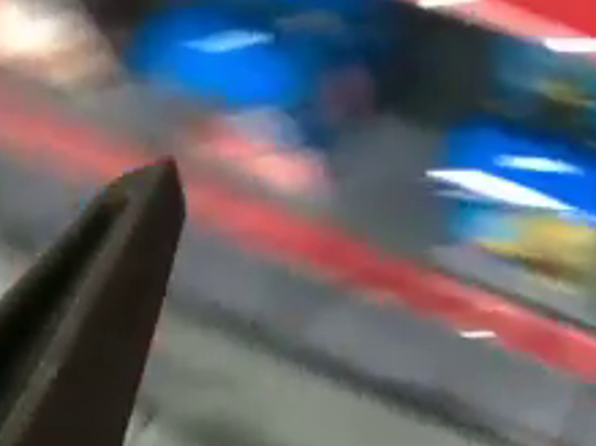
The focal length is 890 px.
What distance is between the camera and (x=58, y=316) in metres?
0.098

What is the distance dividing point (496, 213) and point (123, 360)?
0.425 m

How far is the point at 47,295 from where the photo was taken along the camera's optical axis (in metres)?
0.100

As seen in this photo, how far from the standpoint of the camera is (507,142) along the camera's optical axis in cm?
49.6

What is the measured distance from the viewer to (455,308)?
0.617 meters

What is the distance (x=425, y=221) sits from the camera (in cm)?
59.5

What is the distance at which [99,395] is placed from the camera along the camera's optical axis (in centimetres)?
9.9

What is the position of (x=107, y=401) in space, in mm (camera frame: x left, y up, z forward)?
(20, -19, 101)

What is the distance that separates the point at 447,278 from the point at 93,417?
0.521 meters

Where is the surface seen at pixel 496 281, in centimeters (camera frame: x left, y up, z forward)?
(-13.6, -4.0, 58.9)

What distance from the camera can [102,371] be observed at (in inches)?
3.92

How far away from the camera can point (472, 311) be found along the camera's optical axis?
0.610m

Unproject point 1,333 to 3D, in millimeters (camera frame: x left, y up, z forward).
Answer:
(29, -11, 95)

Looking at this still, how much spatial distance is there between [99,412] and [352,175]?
1.773 feet

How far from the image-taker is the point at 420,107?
0.647 metres
